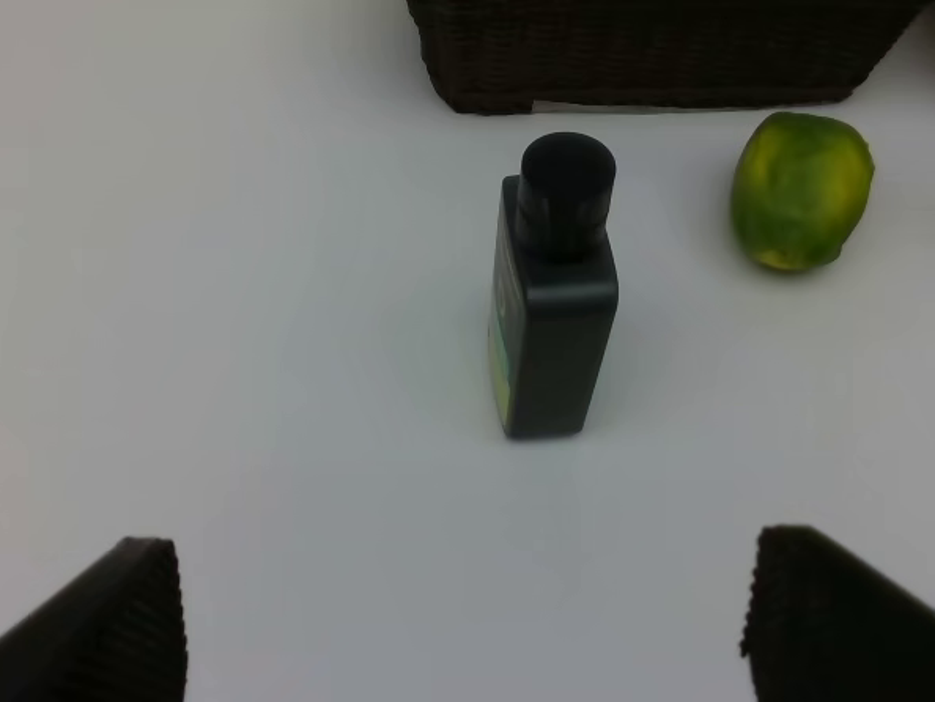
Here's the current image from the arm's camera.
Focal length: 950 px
Want the dark brown rectangular wicker basket at pixel (652, 41) farther from the image centre? Push it from which side, right or left?
=> left
If only the gripper can be moved, which way, left or right, should it go in the camera image to line up with the round green fruit at pixel (801, 189)?
=> right
